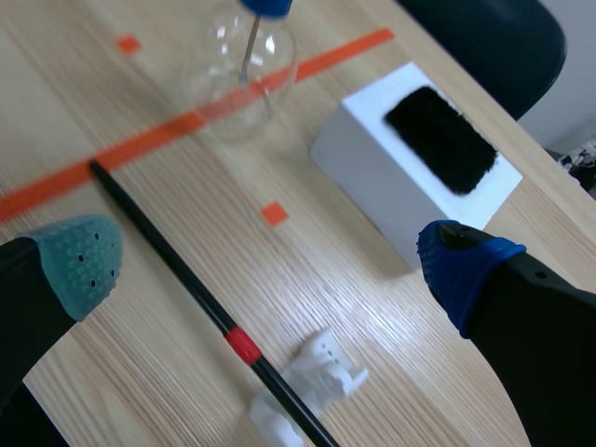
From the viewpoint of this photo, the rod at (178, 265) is 26.2 cm away.
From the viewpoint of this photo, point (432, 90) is 33.2 cm away.
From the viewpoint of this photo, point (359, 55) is 45.2 cm away.
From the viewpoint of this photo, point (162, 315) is 26.0 cm away.
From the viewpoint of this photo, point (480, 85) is 55.8 cm away.
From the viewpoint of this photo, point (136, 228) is 27.8 cm away.
